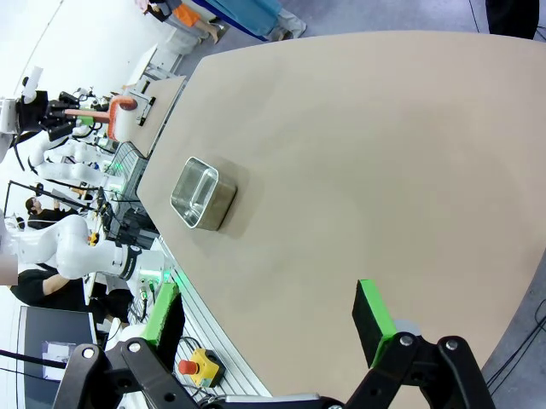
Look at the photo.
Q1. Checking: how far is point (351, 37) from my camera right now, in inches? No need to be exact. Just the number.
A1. 20

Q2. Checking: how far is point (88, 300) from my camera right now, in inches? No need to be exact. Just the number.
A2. 76

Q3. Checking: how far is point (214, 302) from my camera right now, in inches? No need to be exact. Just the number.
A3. 22

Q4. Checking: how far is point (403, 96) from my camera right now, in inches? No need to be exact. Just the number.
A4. 16

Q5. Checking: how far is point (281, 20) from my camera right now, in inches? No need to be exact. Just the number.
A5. 87

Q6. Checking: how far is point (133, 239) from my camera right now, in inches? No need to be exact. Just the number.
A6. 89

